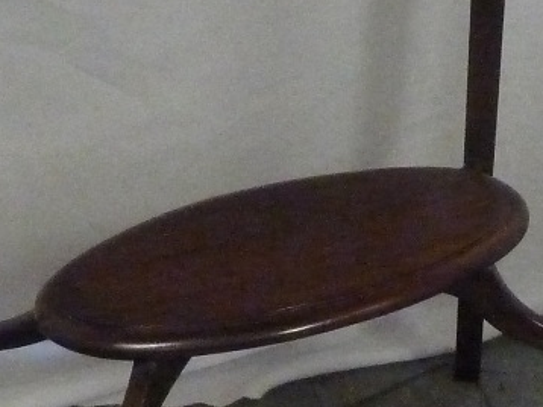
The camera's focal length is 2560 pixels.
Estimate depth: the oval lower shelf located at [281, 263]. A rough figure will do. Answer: 1.68 m
